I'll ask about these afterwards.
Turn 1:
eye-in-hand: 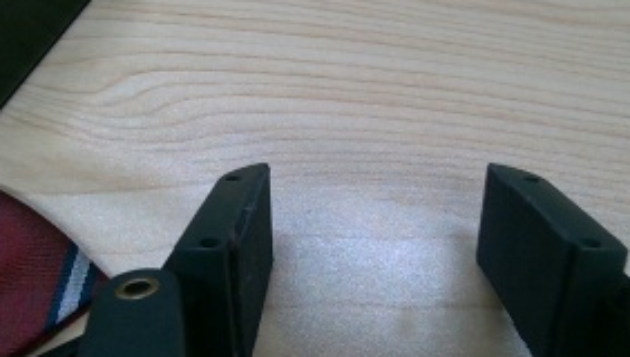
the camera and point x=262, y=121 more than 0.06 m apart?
Yes.
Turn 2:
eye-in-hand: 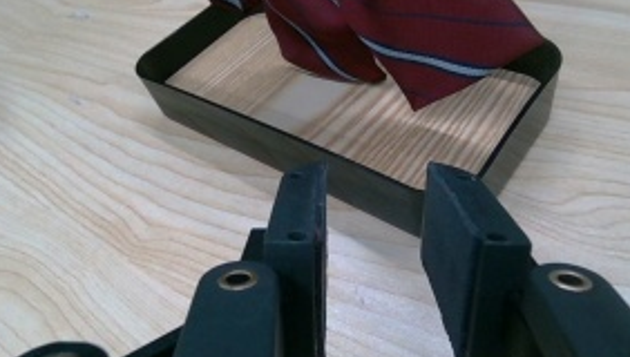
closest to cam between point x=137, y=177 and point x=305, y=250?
Point x=305, y=250.
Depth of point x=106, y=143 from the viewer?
About 0.277 m.
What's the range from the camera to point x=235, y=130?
About 0.227 m.
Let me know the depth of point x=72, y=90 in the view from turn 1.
About 0.137 m.
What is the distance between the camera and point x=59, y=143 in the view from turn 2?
About 0.289 m.
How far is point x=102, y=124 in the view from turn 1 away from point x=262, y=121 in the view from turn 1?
About 0.042 m.
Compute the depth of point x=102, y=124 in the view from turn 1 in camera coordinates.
About 0.131 m.
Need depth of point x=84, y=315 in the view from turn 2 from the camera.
About 0.201 m.
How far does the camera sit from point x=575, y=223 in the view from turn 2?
About 0.174 m.
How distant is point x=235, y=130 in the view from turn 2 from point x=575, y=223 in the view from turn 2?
About 0.148 m.
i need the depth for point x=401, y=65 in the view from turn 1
About 0.138 m.
